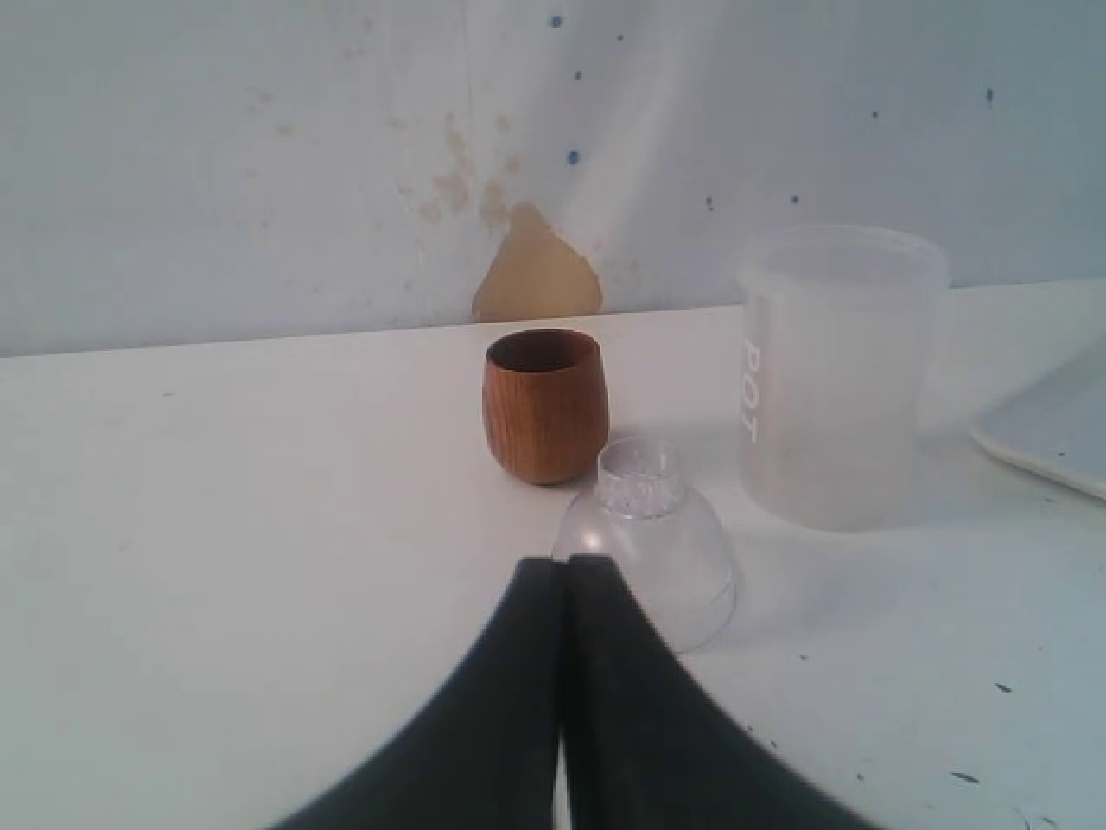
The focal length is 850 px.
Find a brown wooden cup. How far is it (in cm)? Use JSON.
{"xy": [546, 422], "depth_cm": 47.6}
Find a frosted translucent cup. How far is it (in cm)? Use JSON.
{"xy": [842, 298], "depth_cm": 39.3}
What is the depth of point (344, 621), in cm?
40.9
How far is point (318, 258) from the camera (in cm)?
72.6
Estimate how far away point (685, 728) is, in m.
0.075
